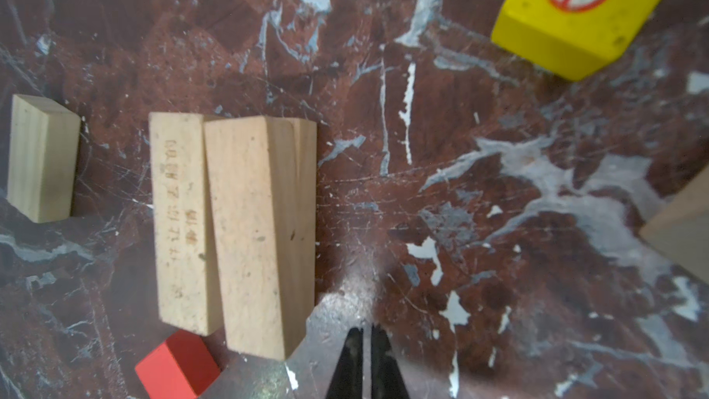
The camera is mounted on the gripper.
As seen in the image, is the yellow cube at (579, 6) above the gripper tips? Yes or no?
Yes.
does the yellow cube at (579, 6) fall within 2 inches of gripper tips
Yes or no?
No.
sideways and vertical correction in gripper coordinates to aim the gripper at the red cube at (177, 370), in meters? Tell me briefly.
Go 0.087 meters left and 0.041 meters down.
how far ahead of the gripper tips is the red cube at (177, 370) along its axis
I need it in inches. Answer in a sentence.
Moving straight along its axis, the tool tip reaches the level of the red cube at (177, 370) after 0.6 inches.
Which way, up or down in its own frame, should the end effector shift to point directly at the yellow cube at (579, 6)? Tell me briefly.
The gripper should go up.
